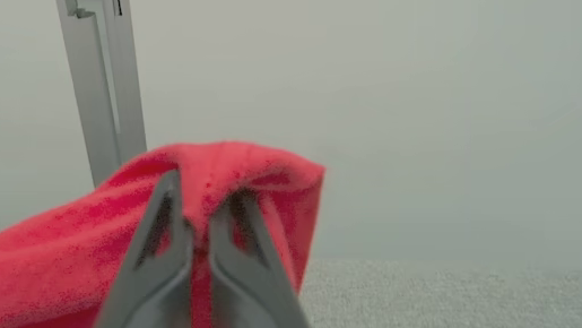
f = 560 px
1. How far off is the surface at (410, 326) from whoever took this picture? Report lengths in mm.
340 mm
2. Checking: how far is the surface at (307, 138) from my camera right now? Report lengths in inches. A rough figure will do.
25 in
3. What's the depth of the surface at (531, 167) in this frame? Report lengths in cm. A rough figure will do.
65 cm
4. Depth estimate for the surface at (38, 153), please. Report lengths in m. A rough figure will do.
0.65 m
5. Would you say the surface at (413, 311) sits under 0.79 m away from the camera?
yes
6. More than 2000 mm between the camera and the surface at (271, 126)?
no
